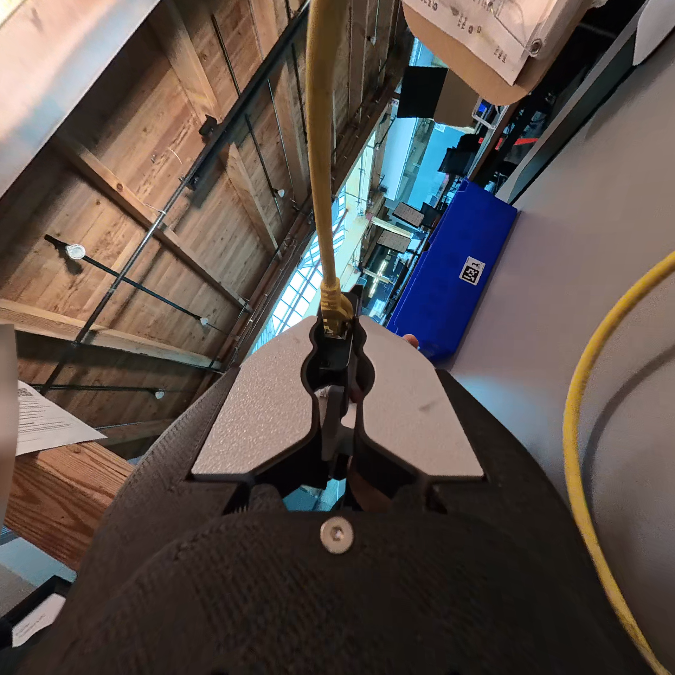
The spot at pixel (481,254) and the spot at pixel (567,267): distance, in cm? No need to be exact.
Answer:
approx. 21 centimetres
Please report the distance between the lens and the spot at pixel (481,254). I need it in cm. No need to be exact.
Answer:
approx. 45 centimetres
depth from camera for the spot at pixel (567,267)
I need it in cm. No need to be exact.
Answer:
approx. 25 centimetres
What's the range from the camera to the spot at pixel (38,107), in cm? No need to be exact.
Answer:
approx. 111 centimetres
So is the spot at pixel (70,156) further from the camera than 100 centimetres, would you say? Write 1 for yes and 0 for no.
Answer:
1
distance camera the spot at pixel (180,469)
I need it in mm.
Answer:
approx. 64 millimetres
